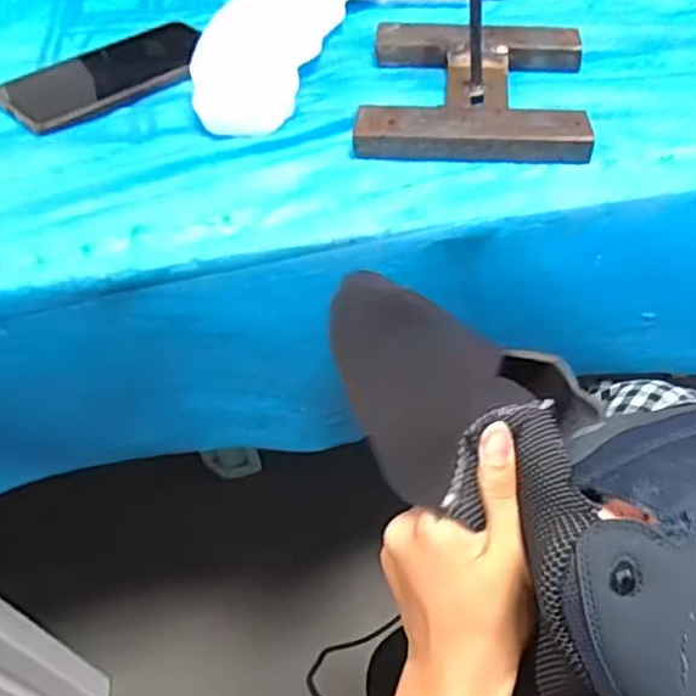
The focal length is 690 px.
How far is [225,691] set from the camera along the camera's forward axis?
1.06m

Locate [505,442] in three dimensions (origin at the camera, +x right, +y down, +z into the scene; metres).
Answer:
(0.076, 0.045, 0.318)

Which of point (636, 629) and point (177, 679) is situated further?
point (177, 679)

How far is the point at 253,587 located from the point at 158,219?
80.5cm

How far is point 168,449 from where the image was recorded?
2.014ft

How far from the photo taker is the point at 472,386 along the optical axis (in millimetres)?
366

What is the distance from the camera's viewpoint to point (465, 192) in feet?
1.52

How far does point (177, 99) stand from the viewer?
1.868ft

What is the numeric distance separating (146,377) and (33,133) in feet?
0.62

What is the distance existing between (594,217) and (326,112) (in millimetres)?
210

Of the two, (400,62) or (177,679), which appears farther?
(177,679)

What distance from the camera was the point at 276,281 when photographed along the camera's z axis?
46.4 centimetres

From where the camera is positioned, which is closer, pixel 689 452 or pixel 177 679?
pixel 689 452

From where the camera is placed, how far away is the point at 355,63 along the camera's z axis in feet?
1.92

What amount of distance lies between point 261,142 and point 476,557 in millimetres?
336

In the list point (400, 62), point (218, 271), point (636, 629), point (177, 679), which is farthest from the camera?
point (177, 679)

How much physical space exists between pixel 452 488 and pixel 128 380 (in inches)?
11.87

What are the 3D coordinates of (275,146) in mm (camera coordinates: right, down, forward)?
(-44, -136, 510)

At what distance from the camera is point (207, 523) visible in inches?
44.60

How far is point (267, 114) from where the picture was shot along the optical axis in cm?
52.4

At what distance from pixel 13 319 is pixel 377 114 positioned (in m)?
0.26

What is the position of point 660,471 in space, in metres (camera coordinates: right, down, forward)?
(0.129, 0.051, 0.264)

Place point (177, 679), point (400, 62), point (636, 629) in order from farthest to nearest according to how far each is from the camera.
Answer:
point (177, 679)
point (400, 62)
point (636, 629)
